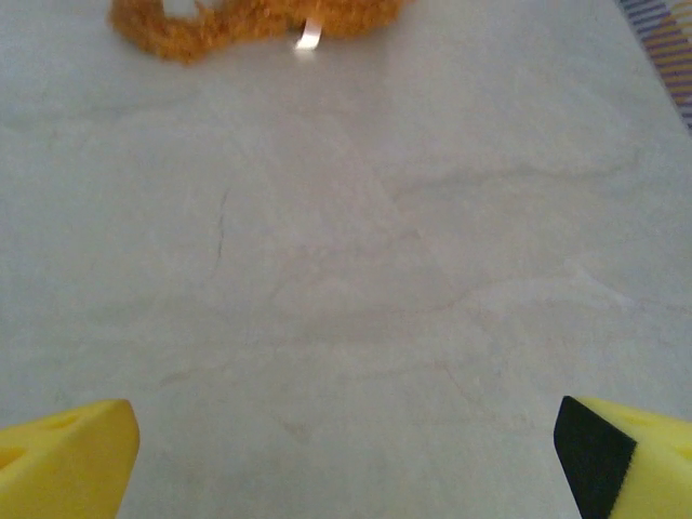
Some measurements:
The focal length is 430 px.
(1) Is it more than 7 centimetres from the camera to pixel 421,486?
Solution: Yes.
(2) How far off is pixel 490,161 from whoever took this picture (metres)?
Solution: 0.237 metres.
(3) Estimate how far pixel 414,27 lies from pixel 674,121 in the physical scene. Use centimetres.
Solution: 18.5 centimetres.
